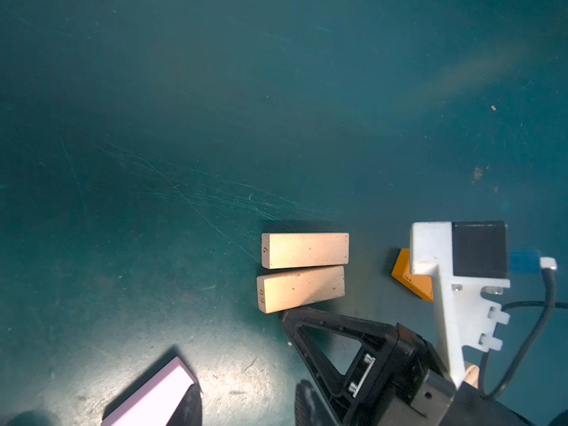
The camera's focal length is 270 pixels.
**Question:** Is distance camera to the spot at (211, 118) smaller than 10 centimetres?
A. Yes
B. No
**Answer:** B. No

